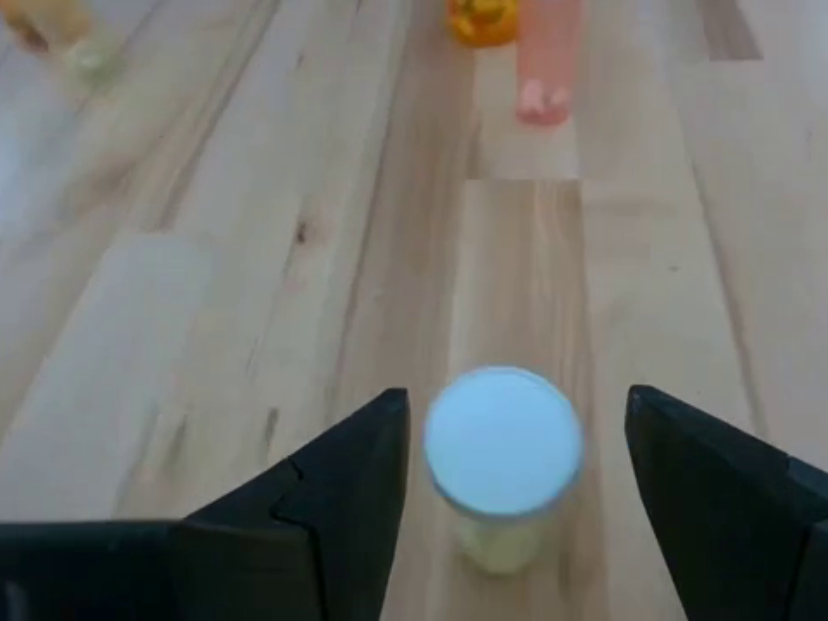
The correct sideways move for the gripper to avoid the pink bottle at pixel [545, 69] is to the left.
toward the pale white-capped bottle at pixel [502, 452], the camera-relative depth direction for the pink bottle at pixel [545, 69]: closer
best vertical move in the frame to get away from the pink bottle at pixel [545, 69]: down
